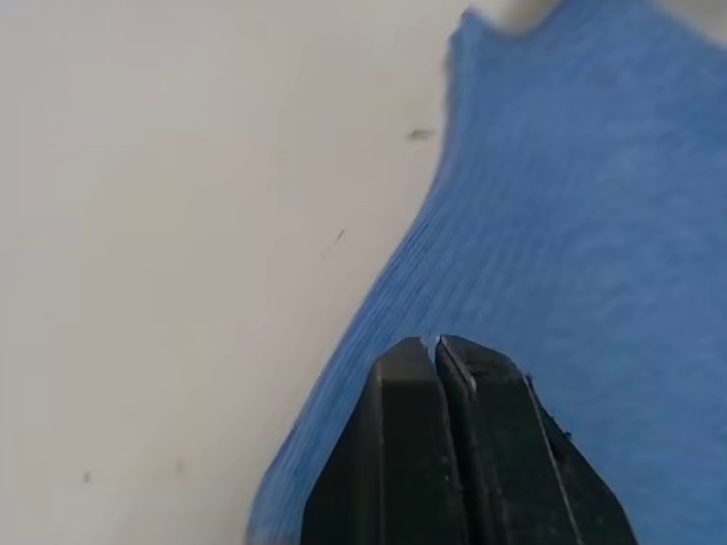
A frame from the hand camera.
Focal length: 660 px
Calculate the distance from the spot at pixel (496, 384) to the spot at pixel (551, 250). [inches] Roughly is fine. Answer in a sentence. The straight-line distance between the spot at pixel (496, 384) and the spot at pixel (551, 250) is 3 in.
Calculate the distance from the spot at pixel (380, 101) to the spot at pixel (536, 108). [inches] Roughly is fine. Answer in a sentence. The straight-line distance between the spot at pixel (380, 101) and the spot at pixel (536, 108) is 2 in.
Calculate the distance from the spot at pixel (689, 103) to the spot at pixel (625, 272). [inches] Roughly is fine. Answer in a sentence. The straight-line distance between the spot at pixel (689, 103) and the spot at pixel (625, 272) is 3 in.
distance from camera to the spot at pixel (496, 384)? [inches] Roughly is fine. Answer in a sentence. Looking through the camera, the spot at pixel (496, 384) is about 3 in away.
At what distance from the camera does the spot at pixel (689, 103) appear? [inches] Roughly is fine. Answer in a sentence. Relative to the camera, the spot at pixel (689, 103) sits at a depth of 7 in.
At what distance from the camera does the spot at pixel (551, 250) appear? [inches] Roughly is fine. Answer in a sentence. From the look of it, the spot at pixel (551, 250) is 6 in from the camera.
